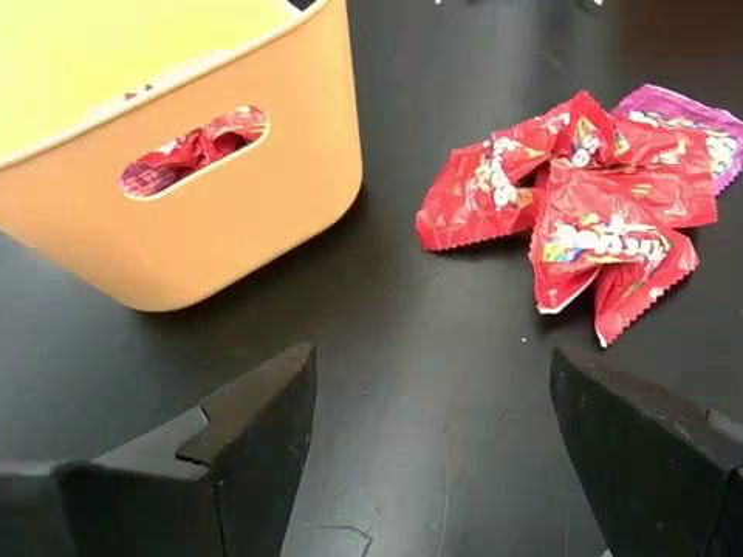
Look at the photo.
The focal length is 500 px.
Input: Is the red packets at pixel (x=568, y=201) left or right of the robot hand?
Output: Right, I think.
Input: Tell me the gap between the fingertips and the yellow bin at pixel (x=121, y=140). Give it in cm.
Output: roughly 13.7 cm
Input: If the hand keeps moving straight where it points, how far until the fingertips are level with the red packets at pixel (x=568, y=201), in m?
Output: 0.125 m along the approach axis.
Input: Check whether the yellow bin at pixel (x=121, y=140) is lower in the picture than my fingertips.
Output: No.
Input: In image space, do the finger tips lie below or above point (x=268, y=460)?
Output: The finger tips appear above point (x=268, y=460) in the photo.
